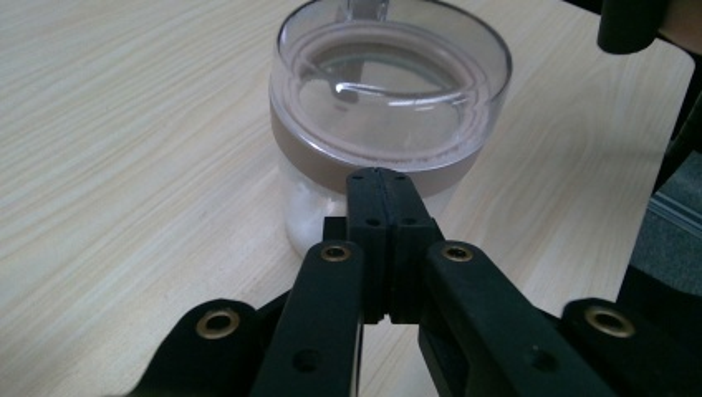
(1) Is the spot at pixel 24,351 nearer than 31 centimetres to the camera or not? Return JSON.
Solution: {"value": true}
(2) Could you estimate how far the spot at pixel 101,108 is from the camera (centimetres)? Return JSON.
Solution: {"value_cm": 23.2}
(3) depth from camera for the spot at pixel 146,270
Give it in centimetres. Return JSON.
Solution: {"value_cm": 17.5}
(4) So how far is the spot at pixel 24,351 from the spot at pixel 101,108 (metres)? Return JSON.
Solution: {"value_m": 0.149}
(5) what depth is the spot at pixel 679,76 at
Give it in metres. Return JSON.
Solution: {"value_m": 0.315}
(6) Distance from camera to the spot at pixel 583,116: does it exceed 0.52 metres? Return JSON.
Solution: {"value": false}
